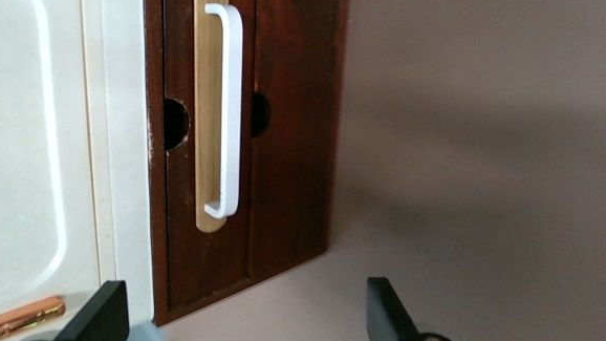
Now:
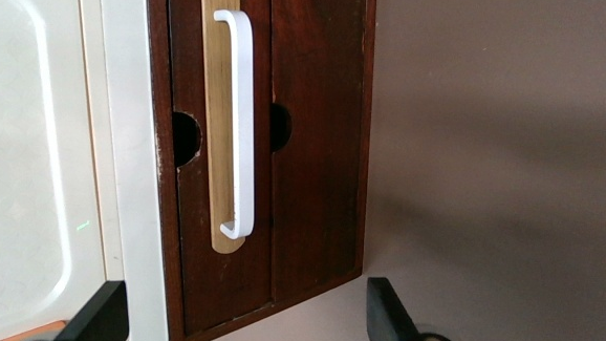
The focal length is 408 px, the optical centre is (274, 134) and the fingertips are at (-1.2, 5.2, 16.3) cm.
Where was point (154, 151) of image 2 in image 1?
[146, 135]
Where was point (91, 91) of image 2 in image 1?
[89, 77]
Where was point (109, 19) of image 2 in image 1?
[108, 8]
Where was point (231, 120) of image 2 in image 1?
[219, 107]
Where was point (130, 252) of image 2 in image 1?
[121, 230]
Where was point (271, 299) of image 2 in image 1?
[247, 274]
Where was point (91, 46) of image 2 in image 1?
[90, 34]
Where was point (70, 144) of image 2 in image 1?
[68, 127]
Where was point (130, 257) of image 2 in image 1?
[121, 235]
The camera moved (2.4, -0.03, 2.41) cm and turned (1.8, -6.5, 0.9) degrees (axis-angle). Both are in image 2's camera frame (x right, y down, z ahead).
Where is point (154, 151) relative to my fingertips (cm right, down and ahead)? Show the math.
In image 1: (146, 135)
Lens distortion: small
With the camera's turn undone = (146, 135) rotated by (-1.8, 6.5, -0.9) degrees = (195, 149)
Disparity in x = 195 − 154 = 41 px
Pixels from centre = 195 − 274 = -79 px
Depth = (focal length × move right − pixels from centre × move ahead) ÷ disparity = (408 × 2.4 − (-79) × 2.41) ÷ 41 = (979.2 − (-190.39)) ÷ 41 = 1169.59 ÷ 41 = 28.5 cm
Right of the camera = (x − centre x) × depth ÷ focal length = (154 − 274) × 28.5 ÷ 408 = -8.4 cm
Down from the camera = (y − centre y) × depth ÷ focal length = (151 − 134) × 28.5 ÷ 408 = 1.2 cm
Offset = (right, down, depth) − fingertips = (-8.4, 1.2, 28.5) − (-1.2, 5.2, 16.3) = (-7.2, -4.0, 12.2) cm
If I closed now, would that point be between the fingertips? no
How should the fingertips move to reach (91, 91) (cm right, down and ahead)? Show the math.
In image 1: (89, 77)
Lens distortion: small
With the camera's turn undone = (89, 77) rotated by (-1.8, 6.5, -0.9) degrees = (142, 95)
Disparity in x = 142 − 91 = 51 px
Pixels from centre = 142 − 274 = -132 px
Depth = (focal length × move right − pixels from centre × move ahead) ÷ disparity = (408 × 2.4 − (-132) × 2.41) ÷ 51 = (979.2 − (-318.12)) ÷ 51 = 1297.32 ÷ 51 = 25.4 cm
Right of the camera = (x − centre x) × depth ÷ focal length = (91 − 274) × 25.4 ÷ 408 = -11.4 cm
Down from the camera = (y − centre y) × depth ÷ focal length = (91 − 134) × 25.4 ÷ 408 = -2.7 cm
Offset = (right, down, depth) − fingertips = (-11.4, -2.7, 25.4) − (-1.2, 5.2, 16.3) = (-10.2, -7.9, 9.1) cm
If I closed now, would that point be between the fingertips? no
